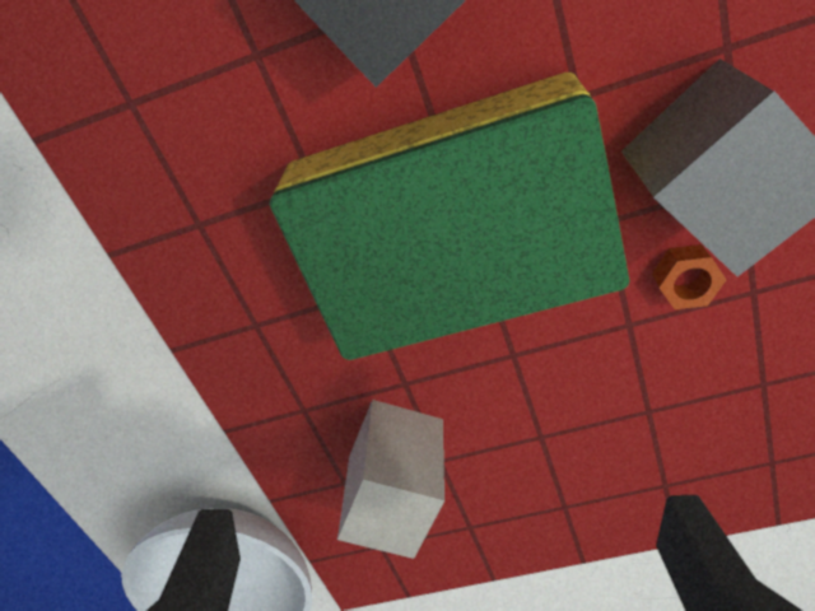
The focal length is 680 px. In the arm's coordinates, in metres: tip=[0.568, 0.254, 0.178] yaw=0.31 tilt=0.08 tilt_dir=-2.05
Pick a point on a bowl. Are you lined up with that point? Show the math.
Bowl: at (255, 574)
Where the gripper would land: (443, 293)
Offset right in the picture ≈ -0.087 m
Offset up in the picture ≈ -0.178 m
Picture right, in the arm's axes = (cos(yaw), sin(yaw)) = (cos(0.31), sin(0.31)) = (0.952, 0.305)
Picture up, in the arm's axes = (-sin(yaw), cos(yaw)) = (-0.305, 0.952)
Move = offset right * picture right + offset up * picture up = -0.087 * (0.952, 0.305) + (-0.178) * (-0.305, 0.952) = (-0.029, -0.196) m
Goal = tip + move = (0.568, 0.254) + (-0.029, -0.196) = (0.539, 0.058) m
Distance to move = sqrt((-0.029)^2 + (-0.196)^2) = 0.198 m
Lined up (within 0.02 m)? 0.198 >= 0.02, so no
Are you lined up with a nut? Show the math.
Nut: at (693, 289)
Where the gripper would land: (443, 293)
Offset right in the picture ≈ 0.089 m
Offset up in the picture ≈ -0.014 m
Picture right, in the arm's axes = (cos(yaw), sin(yaw)) = (cos(0.31), sin(0.31)) = (0.952, 0.305)
Picture up, in the arm's axes = (-sin(yaw), cos(yaw)) = (-0.305, 0.952)
Move = offset right * picture right + offset up * picture up = 0.089 * (0.952, 0.305) + (-0.014) * (-0.305, 0.952) = (0.089, 0.014) m
Goal = tip + move = (0.568, 0.254) + (0.089, 0.014) = (0.657, 0.268) m
Distance to move = sqrt(0.089^2 + 0.014^2) = 0.090 m
Lined up (within 0.02 m)? 0.090 >= 0.02, so no
